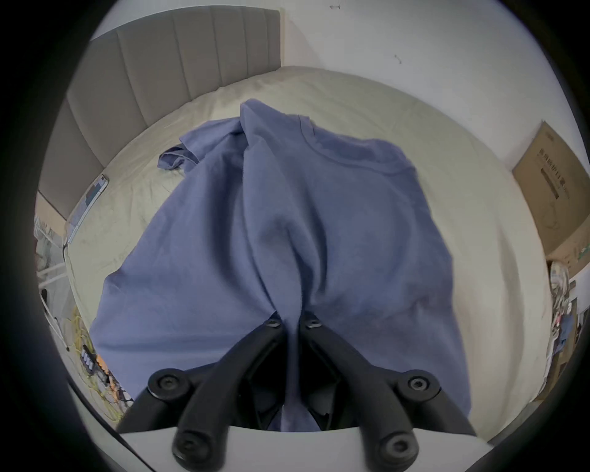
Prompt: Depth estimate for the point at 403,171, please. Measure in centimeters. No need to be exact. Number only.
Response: 19

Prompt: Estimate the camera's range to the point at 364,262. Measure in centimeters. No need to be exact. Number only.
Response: 15

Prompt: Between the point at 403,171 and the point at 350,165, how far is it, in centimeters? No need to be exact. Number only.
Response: 7

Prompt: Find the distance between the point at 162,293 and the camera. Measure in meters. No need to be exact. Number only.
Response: 0.14

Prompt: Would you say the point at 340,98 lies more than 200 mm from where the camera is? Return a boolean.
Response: true

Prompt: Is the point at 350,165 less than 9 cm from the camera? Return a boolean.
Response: false

